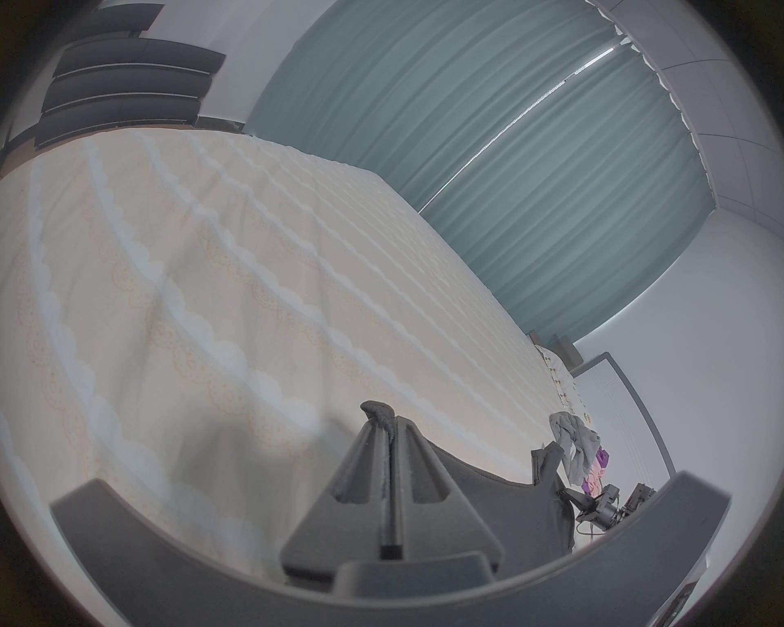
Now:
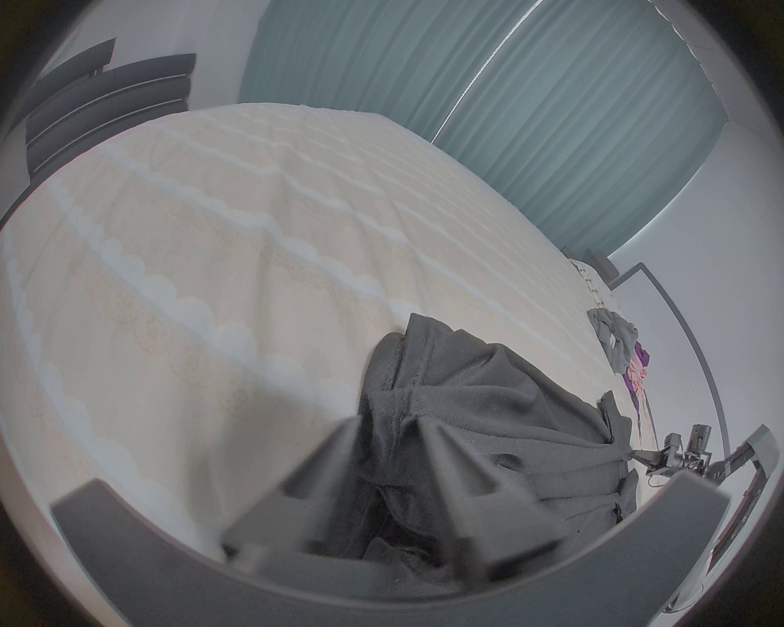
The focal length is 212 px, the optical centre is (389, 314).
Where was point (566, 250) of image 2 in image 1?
[533, 334]
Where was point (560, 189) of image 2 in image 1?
[538, 275]
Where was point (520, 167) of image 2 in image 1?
[503, 248]
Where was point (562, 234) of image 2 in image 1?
[533, 317]
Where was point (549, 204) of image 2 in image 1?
[525, 288]
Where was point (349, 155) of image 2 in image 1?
[302, 234]
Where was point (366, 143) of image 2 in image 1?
[338, 212]
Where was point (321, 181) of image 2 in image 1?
[227, 294]
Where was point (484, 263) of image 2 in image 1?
[442, 417]
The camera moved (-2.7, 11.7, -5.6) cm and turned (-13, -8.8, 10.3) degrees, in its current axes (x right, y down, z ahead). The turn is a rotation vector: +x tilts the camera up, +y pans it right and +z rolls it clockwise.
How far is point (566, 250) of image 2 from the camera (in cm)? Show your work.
Same point in image 1: (533, 334)
Lens distortion: too large to triangulate
Estimated depth ≈ 138.0 cm
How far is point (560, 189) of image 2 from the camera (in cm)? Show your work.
Same point in image 1: (538, 275)
Lens distortion: too large to triangulate
Estimated depth ≈ 109.9 cm
